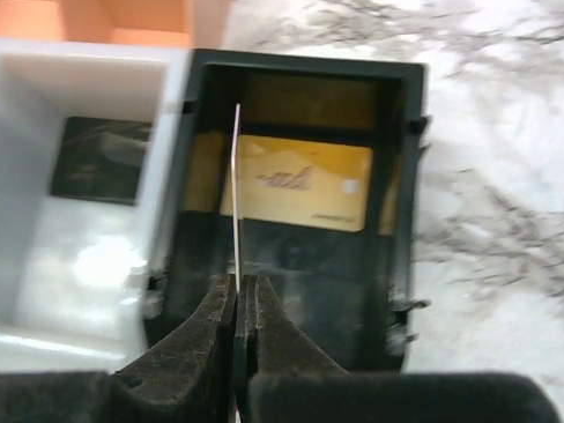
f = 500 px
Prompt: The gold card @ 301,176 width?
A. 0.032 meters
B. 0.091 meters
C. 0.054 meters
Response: C

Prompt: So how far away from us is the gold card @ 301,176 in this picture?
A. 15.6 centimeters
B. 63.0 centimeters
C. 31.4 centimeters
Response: C

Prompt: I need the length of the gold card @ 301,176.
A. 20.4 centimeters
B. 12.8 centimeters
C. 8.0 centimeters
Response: C

